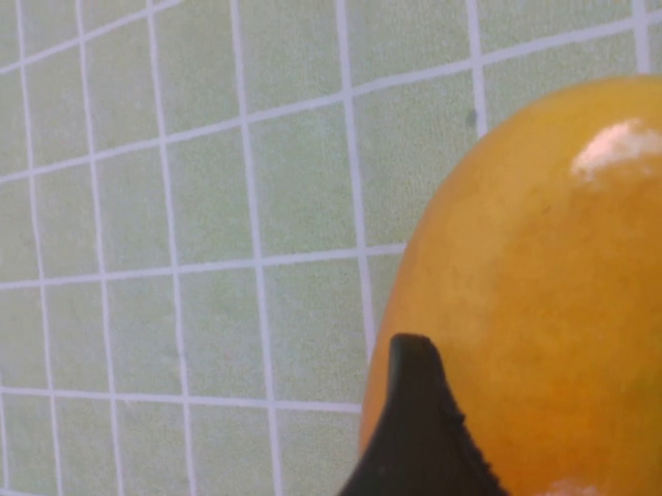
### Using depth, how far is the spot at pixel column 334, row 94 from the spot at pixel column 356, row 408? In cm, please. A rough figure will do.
10 centimetres

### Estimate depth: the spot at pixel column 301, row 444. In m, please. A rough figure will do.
0.20 metres

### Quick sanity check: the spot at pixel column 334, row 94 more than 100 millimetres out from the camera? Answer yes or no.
yes

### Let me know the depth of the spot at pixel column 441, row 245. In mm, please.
119 millimetres

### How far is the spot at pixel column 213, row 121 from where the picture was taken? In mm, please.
214 millimetres

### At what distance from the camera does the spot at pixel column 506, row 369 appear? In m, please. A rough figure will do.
0.11 metres

